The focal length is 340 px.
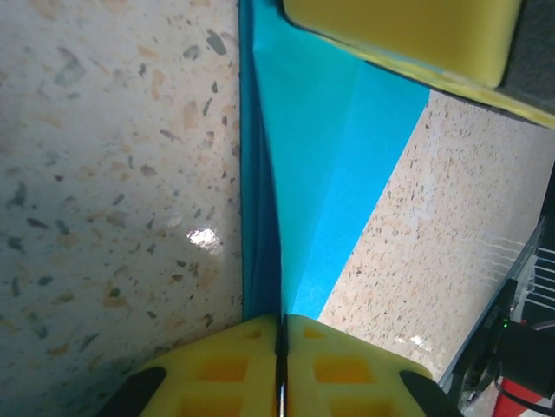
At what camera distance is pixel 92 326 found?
2.40 inches

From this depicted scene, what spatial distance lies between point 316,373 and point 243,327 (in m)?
0.023

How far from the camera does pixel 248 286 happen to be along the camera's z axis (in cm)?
8.7

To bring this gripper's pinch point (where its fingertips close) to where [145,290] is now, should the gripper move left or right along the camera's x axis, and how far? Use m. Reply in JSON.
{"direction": "left", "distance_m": 0.028}

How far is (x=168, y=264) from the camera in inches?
2.73

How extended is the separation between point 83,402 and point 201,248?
0.036m

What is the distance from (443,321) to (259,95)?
0.239m

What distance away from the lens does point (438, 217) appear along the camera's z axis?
0.182 metres

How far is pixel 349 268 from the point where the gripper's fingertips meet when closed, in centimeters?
4.3

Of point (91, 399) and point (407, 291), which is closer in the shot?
point (91, 399)

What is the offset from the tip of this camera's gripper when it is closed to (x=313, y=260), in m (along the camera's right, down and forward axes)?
(0.010, -0.018, 0.012)

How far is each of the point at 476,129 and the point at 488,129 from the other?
0.027m

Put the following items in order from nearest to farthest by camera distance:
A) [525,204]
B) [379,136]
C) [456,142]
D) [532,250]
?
[379,136] → [456,142] → [525,204] → [532,250]

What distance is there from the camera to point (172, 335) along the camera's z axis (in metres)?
0.074

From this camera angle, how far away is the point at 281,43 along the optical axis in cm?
7.3

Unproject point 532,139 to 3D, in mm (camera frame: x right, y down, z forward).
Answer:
(253, -68, 330)

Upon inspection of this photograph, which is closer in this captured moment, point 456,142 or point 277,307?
point 277,307

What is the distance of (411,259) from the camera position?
16.8cm

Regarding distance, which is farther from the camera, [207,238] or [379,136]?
[379,136]

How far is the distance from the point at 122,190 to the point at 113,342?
0.098 ft

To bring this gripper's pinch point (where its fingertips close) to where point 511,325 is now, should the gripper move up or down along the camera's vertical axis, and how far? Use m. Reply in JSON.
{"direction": "down", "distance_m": 0.095}

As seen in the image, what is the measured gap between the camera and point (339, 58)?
0.288ft

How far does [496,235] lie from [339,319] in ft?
0.846

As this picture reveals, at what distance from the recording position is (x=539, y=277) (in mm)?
608

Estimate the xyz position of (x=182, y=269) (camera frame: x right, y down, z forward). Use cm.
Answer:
(-2.0, 1.3, 7.2)

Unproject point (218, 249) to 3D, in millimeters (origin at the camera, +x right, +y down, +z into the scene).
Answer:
(-14, 10, 78)

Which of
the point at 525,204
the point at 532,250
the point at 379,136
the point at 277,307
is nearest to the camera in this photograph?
the point at 277,307
